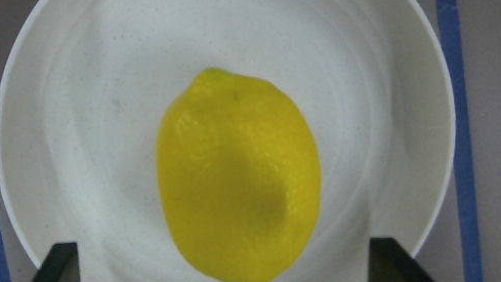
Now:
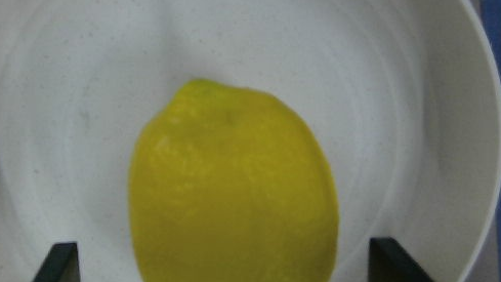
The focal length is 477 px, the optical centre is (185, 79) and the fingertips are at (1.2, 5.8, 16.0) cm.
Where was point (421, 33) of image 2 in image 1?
[388, 37]
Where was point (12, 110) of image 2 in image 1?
[58, 97]
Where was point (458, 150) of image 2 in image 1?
[420, 132]
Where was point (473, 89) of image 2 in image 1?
[429, 83]
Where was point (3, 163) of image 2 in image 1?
[50, 140]
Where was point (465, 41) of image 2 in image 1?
[421, 43]
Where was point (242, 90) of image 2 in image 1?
[245, 77]
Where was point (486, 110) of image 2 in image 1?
[440, 99]
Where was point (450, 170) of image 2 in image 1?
[414, 149]
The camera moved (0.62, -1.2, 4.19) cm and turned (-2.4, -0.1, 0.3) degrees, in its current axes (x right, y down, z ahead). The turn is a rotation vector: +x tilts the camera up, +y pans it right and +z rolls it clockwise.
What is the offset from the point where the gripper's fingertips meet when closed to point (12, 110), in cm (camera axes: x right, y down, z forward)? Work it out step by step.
Match in image 1: (58, 97)
Lens distortion: small
Corrected for the turn = (58, 97) rotated by (2.4, 0.1, -0.3) degrees = (59, 78)
Shift in x = 59 - 12 = 47 px
Pixels from centre = 59 - 185 = -126 px
Depth = (focal length × move right - pixels from centre × move ahead) / shift = (477 × 0.62 - (-126) × 4.19) / 47 = (295.74 - (-527.94)) / 47 = 823.68 / 47 = 17.5 cm
Right of the camera = (x - centre x) × depth / focal length = (12 - 185) × 17.5 / 477 = -6.3 cm
Down from the camera = (y - centre y) × depth / focal length = (110 - 79) × 17.5 / 477 = 1.1 cm
From the fingertips = (right, down, depth) - fingertips = (-6.3, 1.1, 17.5) - (1.2, 5.8, 16.0) = (-7.5, -4.7, 1.5) cm
Would closing now pinch that exact spot? no
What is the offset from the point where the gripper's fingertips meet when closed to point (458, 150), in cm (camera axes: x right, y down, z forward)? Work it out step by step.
Match in image 1: (420, 132)
Lens distortion: small
Corrected for the turn = (420, 132) rotated by (2.4, 0.1, -0.3) degrees = (420, 111)
Shift in y = 111 - 150 = -39 px
Pixels from centre = 111 - 79 = 32 px
Depth = (focal length × move down - pixels from centre × move ahead) / shift = (477 × (-1.2) - 32 × 4.19) / (-39) = (-572.4 - 134.08) / (-39) = -706.48 / (-39) = 18.1 cm
Right of the camera = (x - centre x) × depth / focal length = (458 - 185) × 18.1 / 477 = 10.4 cm
Down from the camera = (y - centre y) × depth / focal length = (150 - 79) × 18.1 / 477 = 2.7 cm
From the fingertips = (right, down, depth) - fingertips = (10.4, 2.7, 18.1) - (1.2, 5.8, 16.0) = (9.2, -3.1, 2.1) cm
Would closing now pinch that exact spot? no
